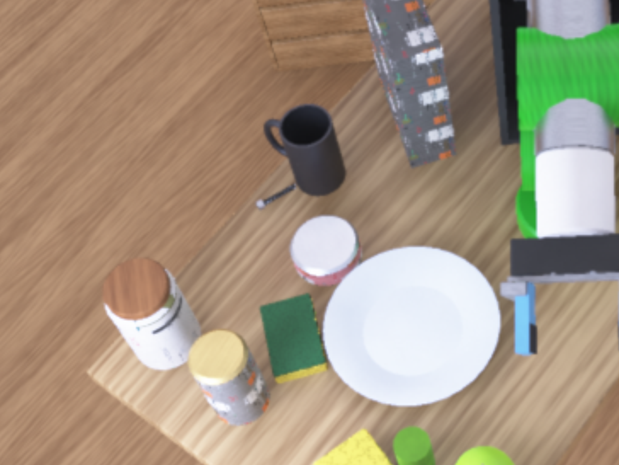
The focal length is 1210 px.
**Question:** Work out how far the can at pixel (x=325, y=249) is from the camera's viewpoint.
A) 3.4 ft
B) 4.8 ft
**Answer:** B

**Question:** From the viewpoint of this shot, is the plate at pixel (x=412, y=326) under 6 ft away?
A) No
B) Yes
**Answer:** B

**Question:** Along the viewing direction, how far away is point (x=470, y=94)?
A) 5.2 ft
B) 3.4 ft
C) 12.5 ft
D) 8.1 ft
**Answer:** A

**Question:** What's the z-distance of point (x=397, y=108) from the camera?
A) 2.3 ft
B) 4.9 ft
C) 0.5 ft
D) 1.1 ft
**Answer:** B

